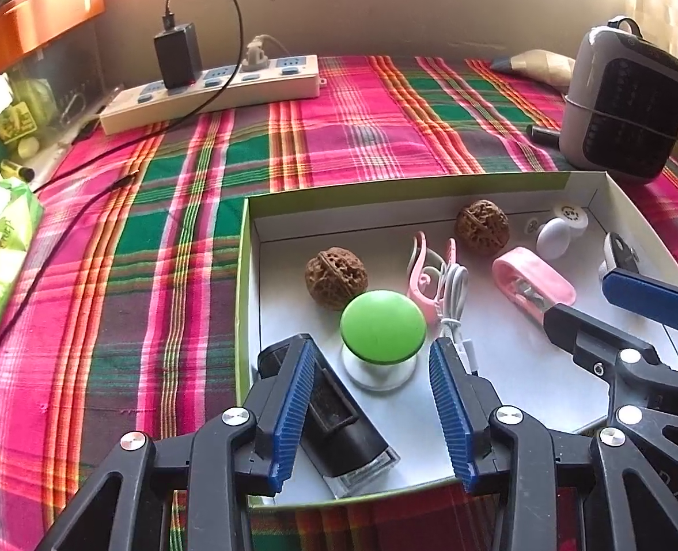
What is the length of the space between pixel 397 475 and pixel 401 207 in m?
0.14

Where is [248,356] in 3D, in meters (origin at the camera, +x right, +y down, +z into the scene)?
(-0.037, 0.033, 0.139)

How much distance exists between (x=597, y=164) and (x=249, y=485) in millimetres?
323

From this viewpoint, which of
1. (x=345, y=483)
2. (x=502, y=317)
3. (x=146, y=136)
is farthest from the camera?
(x=146, y=136)

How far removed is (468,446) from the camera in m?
0.07

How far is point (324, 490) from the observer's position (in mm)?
126

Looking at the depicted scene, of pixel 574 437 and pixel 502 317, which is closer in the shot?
pixel 574 437

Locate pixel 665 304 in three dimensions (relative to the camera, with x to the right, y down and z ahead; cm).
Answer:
(14.2, 1.5, 10.7)

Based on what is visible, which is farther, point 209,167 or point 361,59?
point 361,59

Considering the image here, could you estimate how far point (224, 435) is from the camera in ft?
0.24

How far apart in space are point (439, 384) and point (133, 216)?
9.29 inches

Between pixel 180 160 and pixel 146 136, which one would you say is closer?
pixel 180 160

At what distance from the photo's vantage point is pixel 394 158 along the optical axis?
0.844 ft

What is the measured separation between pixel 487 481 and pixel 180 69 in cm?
41.0

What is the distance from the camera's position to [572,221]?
184 millimetres

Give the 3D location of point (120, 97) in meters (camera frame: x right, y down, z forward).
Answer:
(-0.270, -0.208, 0.331)

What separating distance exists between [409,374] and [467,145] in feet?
0.68

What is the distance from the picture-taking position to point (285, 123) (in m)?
0.29

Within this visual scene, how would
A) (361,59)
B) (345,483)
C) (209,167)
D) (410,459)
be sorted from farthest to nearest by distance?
(361,59) → (209,167) → (410,459) → (345,483)

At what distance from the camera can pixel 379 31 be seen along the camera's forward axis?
0.44 meters

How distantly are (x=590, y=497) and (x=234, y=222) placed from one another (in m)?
0.22

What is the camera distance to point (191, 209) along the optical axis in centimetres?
23.0

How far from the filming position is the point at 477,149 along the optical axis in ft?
0.87
